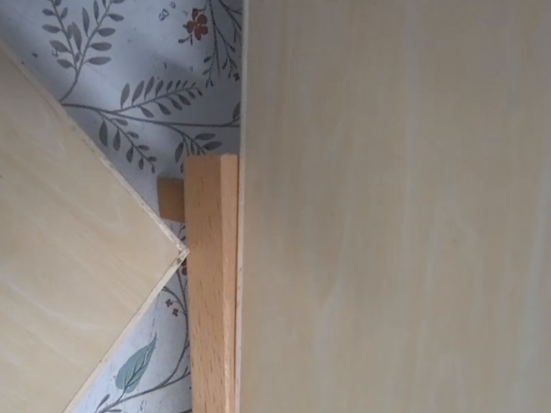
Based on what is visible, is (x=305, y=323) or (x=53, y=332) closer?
(x=53, y=332)

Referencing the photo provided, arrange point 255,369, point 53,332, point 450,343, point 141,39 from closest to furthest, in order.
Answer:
1. point 53,332
2. point 450,343
3. point 255,369
4. point 141,39

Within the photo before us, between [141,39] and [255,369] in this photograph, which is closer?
[255,369]

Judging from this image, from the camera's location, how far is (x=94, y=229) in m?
0.157

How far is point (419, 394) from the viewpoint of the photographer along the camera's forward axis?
0.172 meters

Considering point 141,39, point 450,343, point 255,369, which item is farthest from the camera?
point 141,39

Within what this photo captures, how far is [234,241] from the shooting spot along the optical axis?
0.194 m

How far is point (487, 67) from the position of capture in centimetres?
16.2

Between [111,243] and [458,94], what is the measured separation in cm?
11.8

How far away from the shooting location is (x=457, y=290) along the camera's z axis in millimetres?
168

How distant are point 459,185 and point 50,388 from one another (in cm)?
14.7

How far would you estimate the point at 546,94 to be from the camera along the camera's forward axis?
0.157 metres

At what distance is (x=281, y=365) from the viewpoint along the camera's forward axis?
190mm

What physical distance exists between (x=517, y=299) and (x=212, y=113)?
161 mm

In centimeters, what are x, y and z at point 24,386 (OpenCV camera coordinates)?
(-8.3, 5.6, 13.9)

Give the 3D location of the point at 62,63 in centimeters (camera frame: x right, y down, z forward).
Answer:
(-9.2, -5.8, 19.9)

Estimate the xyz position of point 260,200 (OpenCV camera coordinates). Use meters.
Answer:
(-0.007, -0.001, 0.193)

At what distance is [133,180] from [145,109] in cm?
3.2

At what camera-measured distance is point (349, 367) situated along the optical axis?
18.0cm

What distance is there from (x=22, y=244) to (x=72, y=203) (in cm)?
2.2

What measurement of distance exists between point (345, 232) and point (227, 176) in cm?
4.9

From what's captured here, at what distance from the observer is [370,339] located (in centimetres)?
17.7
